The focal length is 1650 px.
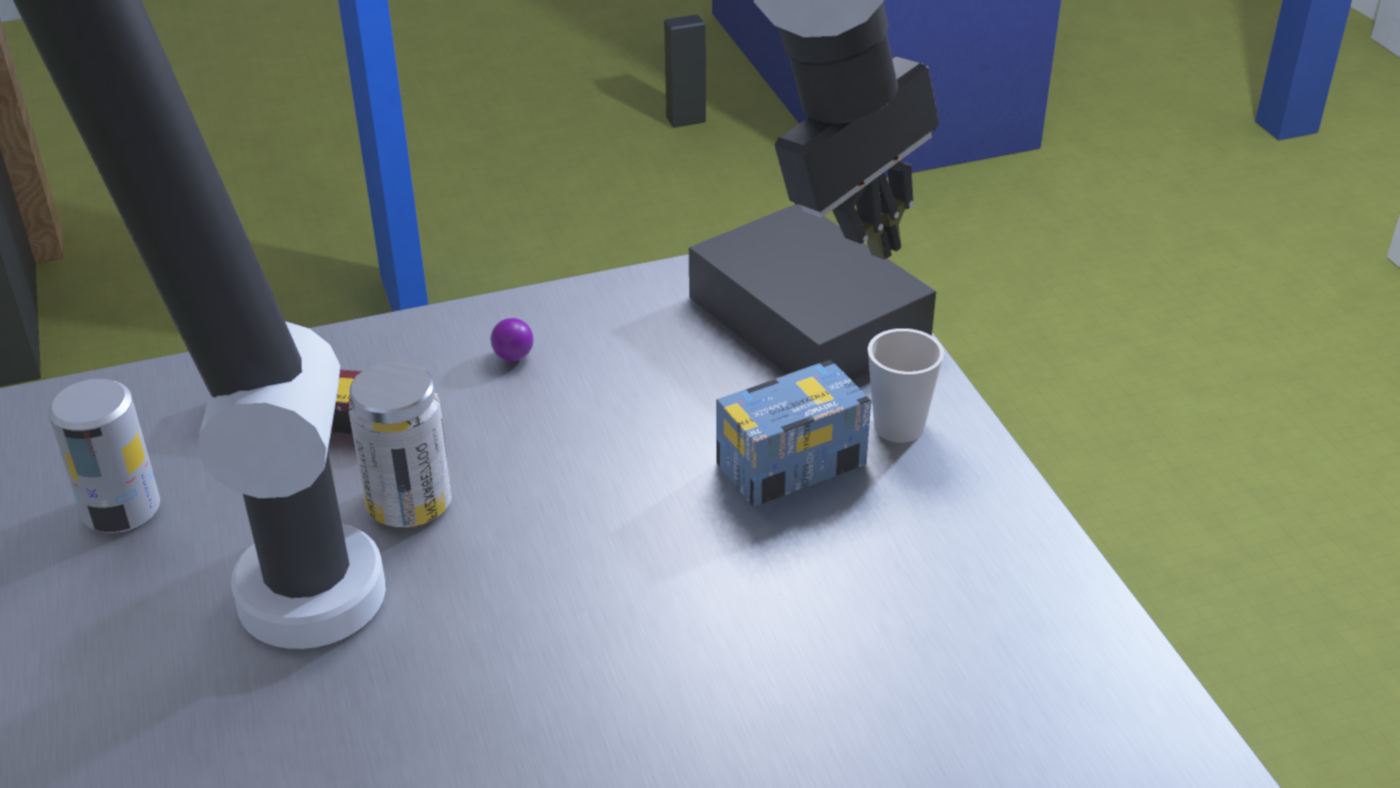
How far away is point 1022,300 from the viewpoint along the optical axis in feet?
10.315

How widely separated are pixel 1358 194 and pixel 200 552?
2.771m

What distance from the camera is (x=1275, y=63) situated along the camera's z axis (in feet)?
11.675

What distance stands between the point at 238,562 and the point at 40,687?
0.570 feet

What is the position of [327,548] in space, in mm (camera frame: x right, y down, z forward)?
(-290, 120, 1285)

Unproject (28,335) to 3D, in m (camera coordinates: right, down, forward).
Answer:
(-1.189, -0.104, 2.926)

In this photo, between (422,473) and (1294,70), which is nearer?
(422,473)

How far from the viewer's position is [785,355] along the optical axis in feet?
5.136

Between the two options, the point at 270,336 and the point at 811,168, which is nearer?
the point at 811,168

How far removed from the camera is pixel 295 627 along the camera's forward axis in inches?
50.57

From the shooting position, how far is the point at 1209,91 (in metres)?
3.789

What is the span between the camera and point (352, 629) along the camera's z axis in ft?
4.295

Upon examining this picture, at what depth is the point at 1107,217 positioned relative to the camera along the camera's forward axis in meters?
3.372

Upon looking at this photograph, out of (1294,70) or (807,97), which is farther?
(1294,70)

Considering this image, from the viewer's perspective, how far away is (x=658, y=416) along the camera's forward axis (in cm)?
152.9

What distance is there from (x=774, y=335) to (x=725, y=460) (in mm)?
168

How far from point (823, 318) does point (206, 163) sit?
63.8 centimetres

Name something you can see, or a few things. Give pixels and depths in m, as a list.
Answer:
- can [104, 455]: 1.355 m
